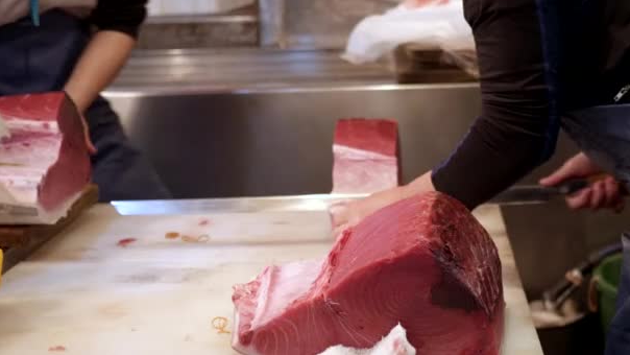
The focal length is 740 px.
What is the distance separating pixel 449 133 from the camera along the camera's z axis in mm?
1987

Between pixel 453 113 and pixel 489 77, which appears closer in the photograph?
pixel 489 77

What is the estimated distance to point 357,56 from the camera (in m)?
2.07

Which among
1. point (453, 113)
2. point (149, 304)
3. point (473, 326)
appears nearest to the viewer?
point (473, 326)

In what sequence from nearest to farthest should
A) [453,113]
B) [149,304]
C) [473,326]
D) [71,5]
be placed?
[473,326] → [149,304] → [71,5] → [453,113]

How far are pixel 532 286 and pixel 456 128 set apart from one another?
17.8 inches

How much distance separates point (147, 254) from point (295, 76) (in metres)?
1.01

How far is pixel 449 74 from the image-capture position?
1.99 meters

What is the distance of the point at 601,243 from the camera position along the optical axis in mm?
1869

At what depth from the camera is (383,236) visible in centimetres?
91

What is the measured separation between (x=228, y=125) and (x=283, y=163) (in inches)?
7.1

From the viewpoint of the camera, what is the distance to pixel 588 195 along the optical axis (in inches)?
56.9

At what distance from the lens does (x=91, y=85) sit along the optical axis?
1573mm

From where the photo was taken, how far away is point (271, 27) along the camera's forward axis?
235 cm

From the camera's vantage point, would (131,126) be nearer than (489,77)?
No

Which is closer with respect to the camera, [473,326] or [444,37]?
[473,326]

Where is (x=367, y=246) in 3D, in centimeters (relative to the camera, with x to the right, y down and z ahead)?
(6, 9, 92)

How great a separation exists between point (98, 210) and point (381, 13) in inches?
48.4

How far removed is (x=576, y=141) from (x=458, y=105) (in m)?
0.93

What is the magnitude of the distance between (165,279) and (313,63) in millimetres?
1237

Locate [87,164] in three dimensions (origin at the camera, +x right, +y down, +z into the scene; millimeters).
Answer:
(-447, -26, 1459)

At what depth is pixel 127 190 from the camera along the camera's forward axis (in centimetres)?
172

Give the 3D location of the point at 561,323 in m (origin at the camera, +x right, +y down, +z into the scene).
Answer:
(0.57, 0.34, 1.73)
